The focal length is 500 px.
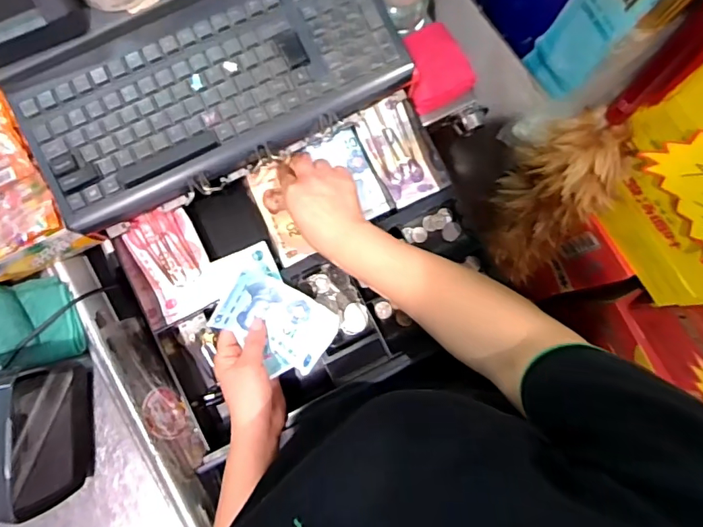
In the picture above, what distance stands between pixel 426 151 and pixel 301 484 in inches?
16.53

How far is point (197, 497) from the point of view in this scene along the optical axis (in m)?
0.596

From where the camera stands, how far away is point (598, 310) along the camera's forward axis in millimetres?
1020

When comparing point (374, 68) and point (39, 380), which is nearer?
point (374, 68)

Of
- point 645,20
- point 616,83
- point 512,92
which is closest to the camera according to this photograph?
point 645,20

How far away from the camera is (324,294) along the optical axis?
0.566 meters

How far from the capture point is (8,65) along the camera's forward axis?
49.5 centimetres

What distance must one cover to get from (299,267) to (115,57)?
285 mm

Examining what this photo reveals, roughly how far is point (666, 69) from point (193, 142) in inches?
18.61

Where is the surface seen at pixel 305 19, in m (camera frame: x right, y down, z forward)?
(-0.047, -0.253, 0.522)

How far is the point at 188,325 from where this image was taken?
560 millimetres

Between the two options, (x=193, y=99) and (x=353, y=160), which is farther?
(x=353, y=160)

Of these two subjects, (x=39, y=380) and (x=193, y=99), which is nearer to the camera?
(x=193, y=99)

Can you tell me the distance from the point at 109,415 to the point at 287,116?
0.418 metres

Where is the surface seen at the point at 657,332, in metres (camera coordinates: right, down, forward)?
(0.525, 0.119, 0.862)

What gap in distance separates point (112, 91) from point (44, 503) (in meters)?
0.431

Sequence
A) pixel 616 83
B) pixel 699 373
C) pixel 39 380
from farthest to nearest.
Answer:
pixel 699 373
pixel 39 380
pixel 616 83

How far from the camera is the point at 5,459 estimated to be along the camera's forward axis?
1.531 feet

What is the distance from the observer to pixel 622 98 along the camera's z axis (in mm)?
546

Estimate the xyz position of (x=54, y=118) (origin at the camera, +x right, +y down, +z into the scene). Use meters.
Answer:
(-0.297, -0.145, 0.504)

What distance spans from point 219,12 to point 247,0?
0.031m

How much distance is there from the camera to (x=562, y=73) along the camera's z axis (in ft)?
1.981

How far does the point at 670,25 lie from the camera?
455 millimetres
